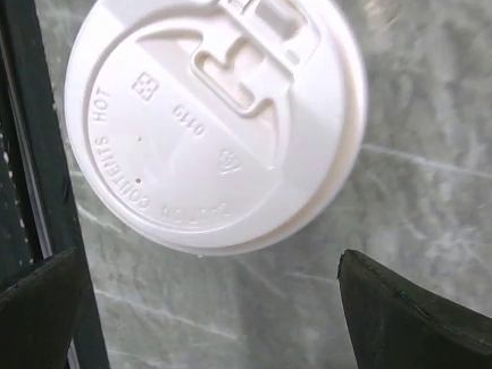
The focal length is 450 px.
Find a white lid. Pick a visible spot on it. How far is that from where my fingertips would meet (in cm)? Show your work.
Where the fingertips would meet: pixel (209, 260), depth ≈ 14.9 cm
White lid: pixel (215, 80), depth ≈ 12.2 cm
Forward = object depth − fingertip depth = 12.2 − 14.9 = -2.7 cm
Right of the fingertips ≈ 0.3 cm
Down from the fingertips ≈ -5.3 cm
Distance = √(forward² + right² + down²) = √((-2.7)² + 0.3² + (-5.3)²) = 6.0 cm
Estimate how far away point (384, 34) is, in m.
0.215
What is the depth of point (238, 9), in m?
0.114
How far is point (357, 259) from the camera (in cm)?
13.5
